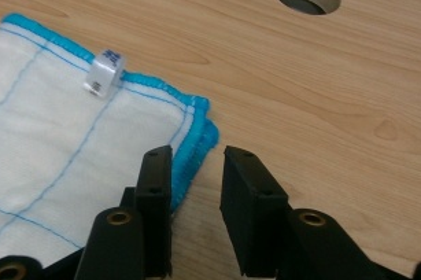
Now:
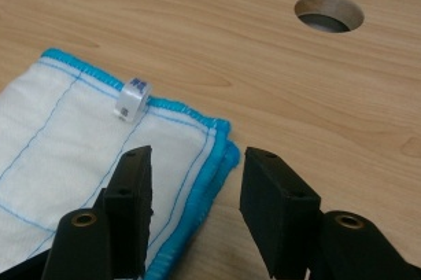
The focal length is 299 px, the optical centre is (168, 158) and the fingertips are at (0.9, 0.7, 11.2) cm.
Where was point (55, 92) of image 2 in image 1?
[17, 62]
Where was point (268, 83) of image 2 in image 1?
[247, 62]
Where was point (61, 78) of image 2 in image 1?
[24, 47]
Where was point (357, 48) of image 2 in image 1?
[334, 31]
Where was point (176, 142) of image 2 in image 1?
[152, 120]
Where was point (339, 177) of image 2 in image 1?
[317, 158]
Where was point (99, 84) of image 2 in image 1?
[68, 55]
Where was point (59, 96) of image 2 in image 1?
[22, 67]
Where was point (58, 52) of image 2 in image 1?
[21, 18]
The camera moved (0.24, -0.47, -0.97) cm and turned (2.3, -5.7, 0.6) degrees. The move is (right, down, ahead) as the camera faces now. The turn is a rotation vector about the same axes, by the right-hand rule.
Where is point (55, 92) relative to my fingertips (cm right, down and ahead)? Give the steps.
Match in image 1: (17, 62)
Lens distortion: small
Corrected for the turn = (17, 62) rotated by (-2.3, 5.7, -0.6) degrees = (53, 80)
Shift in y = 80 - 92 = -12 px
Pixels from centre = 80 - 158 = -78 px
Depth = (focal length * move down - pixels from centre * move ahead) / shift = (299 * (-0.47) - (-78) * (-0.97)) / (-12) = (-140.53 - 75.66) / (-12) = -216.19 / (-12) = 18.0 cm
Right of the camera = (x - centre x) * depth / focal length = (55 - 168) * 18.0 / 299 = -6.8 cm
Down from the camera = (y - centre y) * depth / focal length = (92 - 158) * 18.0 / 299 = -4.0 cm
Offset = (right, down, depth) - fingertips = (-6.8, -4.0, 18.0) - (0.9, 0.7, 11.2) = (-7.7, -4.7, 6.8) cm
Would closing now pinch that exact spot? no
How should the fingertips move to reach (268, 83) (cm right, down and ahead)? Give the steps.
Match in image 1: (247, 62)
Lens distortion: small
Corrected for the turn = (247, 62) rotated by (-2.3, 5.7, -0.6) degrees = (278, 71)
Shift in y = 71 - 83 = -12 px
Pixels from centre = 71 - 158 = -87 px
Depth = (focal length * move down - pixels from centre * move ahead) / shift = (299 * (-0.47) - (-87) * (-0.97)) / (-12) = (-140.53 - 84.39) / (-12) = -224.92 / (-12) = 18.7 cm
Right of the camera = (x - centre x) * depth / focal length = (268 - 168) * 18.7 / 299 = 6.3 cm
Down from the camera = (y - centre y) * depth / focal length = (83 - 158) * 18.7 / 299 = -4.7 cm
Offset = (right, down, depth) - fingertips = (6.3, -4.7, 18.7) - (0.9, 0.7, 11.2) = (5.4, -5.4, 7.5) cm
Would closing now pinch that exact spot? no
